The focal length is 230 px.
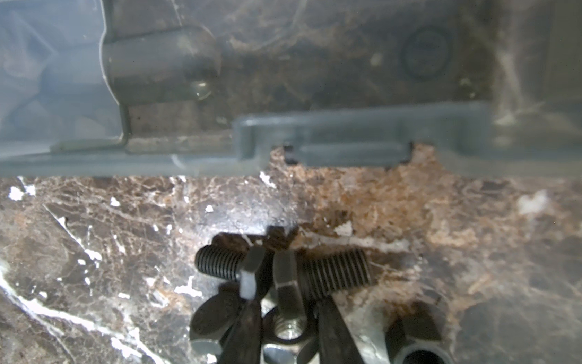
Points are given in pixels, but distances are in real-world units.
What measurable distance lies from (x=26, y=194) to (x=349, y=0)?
182 mm

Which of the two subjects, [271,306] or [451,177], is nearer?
[451,177]

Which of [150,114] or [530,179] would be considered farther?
[150,114]

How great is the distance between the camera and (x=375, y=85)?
0.080m

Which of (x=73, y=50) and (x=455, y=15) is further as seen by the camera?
(x=73, y=50)

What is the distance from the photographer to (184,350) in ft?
0.407

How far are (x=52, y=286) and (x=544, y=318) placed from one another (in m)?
0.235

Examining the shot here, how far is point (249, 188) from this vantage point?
9.8cm

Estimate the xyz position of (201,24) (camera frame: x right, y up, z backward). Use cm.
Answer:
(-3.4, 5.6, -8.8)

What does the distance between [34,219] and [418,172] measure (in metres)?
0.195

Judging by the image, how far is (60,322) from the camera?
0.464 ft

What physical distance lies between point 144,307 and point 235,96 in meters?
0.113

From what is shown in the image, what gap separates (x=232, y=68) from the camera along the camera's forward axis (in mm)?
89

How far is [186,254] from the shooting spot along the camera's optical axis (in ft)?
0.367

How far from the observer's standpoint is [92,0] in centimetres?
9.0

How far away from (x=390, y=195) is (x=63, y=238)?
0.168 metres

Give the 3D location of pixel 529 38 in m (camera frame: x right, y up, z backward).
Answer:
(0.071, 0.040, -0.068)

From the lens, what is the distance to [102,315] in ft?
0.434

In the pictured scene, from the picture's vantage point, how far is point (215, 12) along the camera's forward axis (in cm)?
8.6

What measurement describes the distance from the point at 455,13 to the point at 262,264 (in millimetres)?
100

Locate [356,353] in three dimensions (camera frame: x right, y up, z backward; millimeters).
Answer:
(18, -45, -67)
